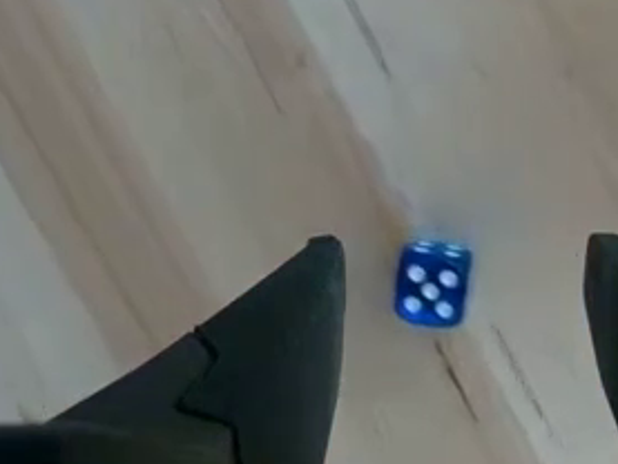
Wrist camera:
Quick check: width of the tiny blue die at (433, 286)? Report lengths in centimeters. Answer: Approx. 1.4 centimeters
